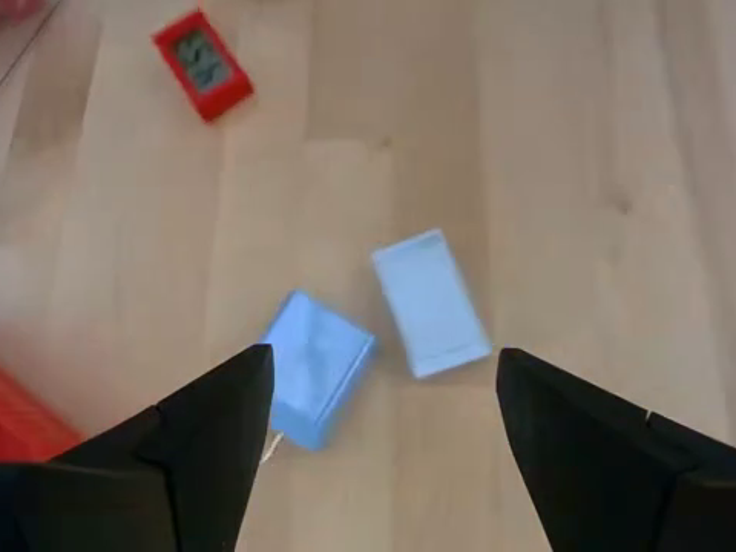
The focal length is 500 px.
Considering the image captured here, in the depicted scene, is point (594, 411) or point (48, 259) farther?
point (48, 259)

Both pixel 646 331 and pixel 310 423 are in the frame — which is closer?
pixel 310 423

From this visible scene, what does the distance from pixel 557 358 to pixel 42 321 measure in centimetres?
26.2

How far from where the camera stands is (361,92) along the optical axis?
278 mm

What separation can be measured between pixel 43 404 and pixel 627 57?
1.156 feet

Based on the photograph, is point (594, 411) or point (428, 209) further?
point (428, 209)

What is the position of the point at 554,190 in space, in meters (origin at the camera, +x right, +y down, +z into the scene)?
(0.091, -0.042, 0.250)

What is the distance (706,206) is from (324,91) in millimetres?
200

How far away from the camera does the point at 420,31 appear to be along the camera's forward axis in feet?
0.938

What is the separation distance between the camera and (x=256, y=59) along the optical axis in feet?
0.960

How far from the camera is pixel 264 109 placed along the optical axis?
0.922 ft

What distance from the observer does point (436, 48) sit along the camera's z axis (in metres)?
0.282

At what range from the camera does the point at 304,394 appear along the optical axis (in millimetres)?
204

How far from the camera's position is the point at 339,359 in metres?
0.208

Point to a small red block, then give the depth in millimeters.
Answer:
(203,62), 282 millimeters

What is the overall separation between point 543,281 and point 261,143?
16.5cm

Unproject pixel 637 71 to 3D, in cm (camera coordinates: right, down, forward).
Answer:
(13.9, -10.6, 26.5)

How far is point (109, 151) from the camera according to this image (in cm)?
28.4
